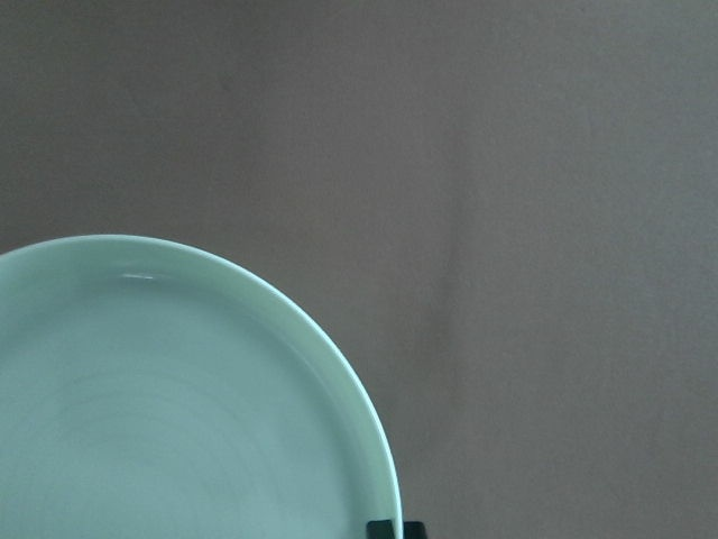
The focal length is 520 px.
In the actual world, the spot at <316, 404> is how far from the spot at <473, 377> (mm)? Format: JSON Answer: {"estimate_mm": 55}
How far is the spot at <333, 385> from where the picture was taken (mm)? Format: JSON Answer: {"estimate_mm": 180}
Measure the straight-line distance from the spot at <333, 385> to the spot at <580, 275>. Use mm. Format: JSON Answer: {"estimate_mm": 94}
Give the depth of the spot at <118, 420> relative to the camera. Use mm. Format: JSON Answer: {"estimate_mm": 177}
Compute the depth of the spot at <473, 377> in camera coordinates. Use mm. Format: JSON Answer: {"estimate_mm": 182}
